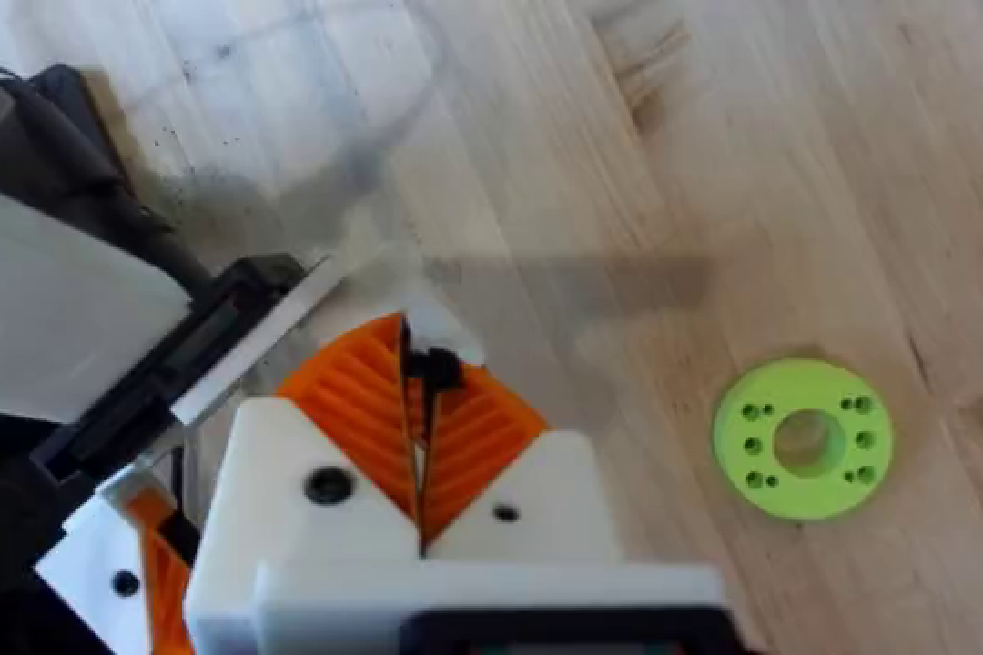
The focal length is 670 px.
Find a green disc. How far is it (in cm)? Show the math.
Position in the image: (814, 488)
Edge pixels: (714, 439), (892, 439)
Apparent size = 892 - 714 = 178 px
True size ~ 9.1 cm
Distance from the camera = focal length * true size / apparent size = 670 * 9.1 / 178 = 34.3 cm
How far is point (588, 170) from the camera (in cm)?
38.1
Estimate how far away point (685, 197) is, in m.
0.376
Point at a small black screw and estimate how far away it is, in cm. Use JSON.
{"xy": [128, 583], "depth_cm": 23.9}
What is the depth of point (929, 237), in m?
0.364
